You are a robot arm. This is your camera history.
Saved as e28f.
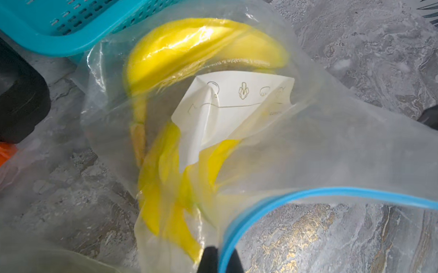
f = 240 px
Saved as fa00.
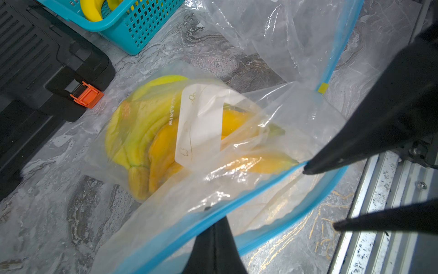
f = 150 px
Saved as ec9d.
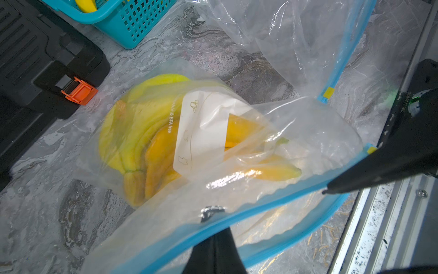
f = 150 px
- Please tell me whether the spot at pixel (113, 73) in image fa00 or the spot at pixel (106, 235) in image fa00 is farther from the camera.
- The spot at pixel (113, 73) in image fa00, by depth.
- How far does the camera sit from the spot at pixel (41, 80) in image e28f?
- Estimated at 8.2 inches.
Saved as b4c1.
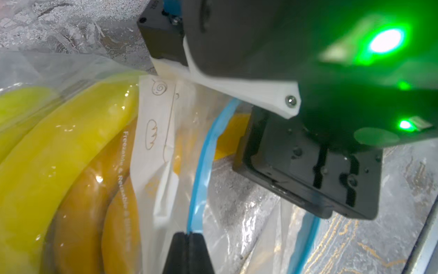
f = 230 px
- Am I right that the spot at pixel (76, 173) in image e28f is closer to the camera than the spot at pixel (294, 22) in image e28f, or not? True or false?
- True
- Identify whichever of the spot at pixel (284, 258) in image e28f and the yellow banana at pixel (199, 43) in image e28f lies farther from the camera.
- the spot at pixel (284, 258) in image e28f
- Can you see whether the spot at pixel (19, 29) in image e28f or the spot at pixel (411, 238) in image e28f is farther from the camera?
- The spot at pixel (411, 238) in image e28f, it's more distant.
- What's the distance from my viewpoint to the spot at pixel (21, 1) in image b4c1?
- Maybe 8.9 inches.
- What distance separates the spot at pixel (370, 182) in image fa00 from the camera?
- About 9.9 inches from the camera.
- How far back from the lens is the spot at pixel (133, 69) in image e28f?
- Estimated at 8.2 inches.
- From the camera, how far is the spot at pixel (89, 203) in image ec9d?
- Maybe 9.7 inches.
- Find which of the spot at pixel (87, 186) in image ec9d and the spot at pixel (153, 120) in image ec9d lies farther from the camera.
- Probably the spot at pixel (87, 186) in image ec9d.
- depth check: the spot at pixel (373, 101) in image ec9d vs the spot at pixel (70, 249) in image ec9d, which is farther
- The spot at pixel (373, 101) in image ec9d, by depth.
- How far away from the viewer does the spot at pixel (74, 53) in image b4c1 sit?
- 8.8 inches.
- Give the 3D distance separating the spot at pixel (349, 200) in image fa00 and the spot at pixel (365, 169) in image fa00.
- Looks like 2.3 inches.
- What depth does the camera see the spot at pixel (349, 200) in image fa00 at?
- Depth: 9.7 inches.
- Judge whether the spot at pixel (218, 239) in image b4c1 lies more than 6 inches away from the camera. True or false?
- True
